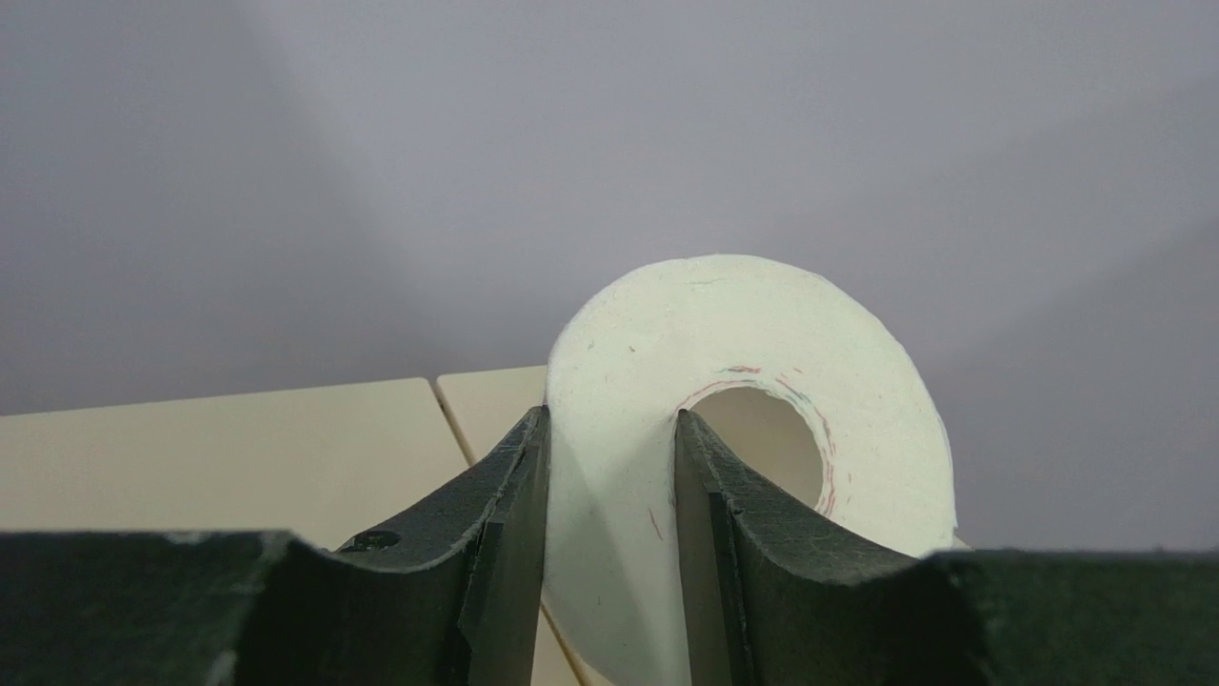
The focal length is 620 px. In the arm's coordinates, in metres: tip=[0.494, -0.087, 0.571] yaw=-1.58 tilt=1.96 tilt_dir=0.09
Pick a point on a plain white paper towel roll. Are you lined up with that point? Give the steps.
Plain white paper towel roll: pixel (744, 343)
Where the gripper would land if lowered vertically: (615, 427)
Error right in the picture ≈ 0.025 m
Error up in the picture ≈ 0.005 m
Picture right, in the arm's axes = (cos(yaw), sin(yaw)) = (cos(-1.58), sin(-1.58)) = (-0.009, -1.000)
Picture up, in the arm's axes = (-sin(yaw), cos(yaw)) = (1.000, -0.009)
Move = error right × picture right + error up × picture up = 0.025 × (-0.009, -1.000) + 0.005 × (1.000, -0.009) = (0.005, -0.025) m
Goal = tip + move = (0.494, -0.087) + (0.005, -0.025) = (0.499, -0.112) m
Distance to move = √(0.005² + (-0.025)²) = 0.025 m
Lined up (within 0.02 m)? 0.025 ≥ 0.02, so no
